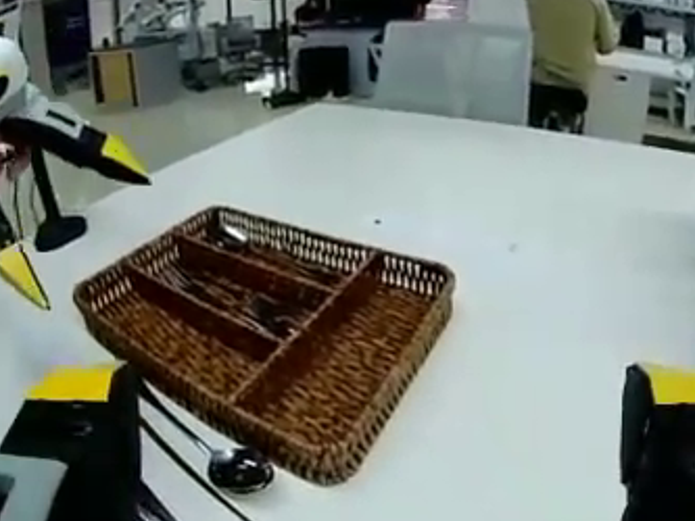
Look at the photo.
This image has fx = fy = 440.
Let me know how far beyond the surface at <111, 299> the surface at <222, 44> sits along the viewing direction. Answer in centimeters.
479.5 cm.
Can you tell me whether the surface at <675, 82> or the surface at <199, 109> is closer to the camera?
The surface at <675, 82>.
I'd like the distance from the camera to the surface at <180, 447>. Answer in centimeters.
33.5 cm.
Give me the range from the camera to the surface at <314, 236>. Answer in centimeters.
53.2 cm.
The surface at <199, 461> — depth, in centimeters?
32.5 cm.
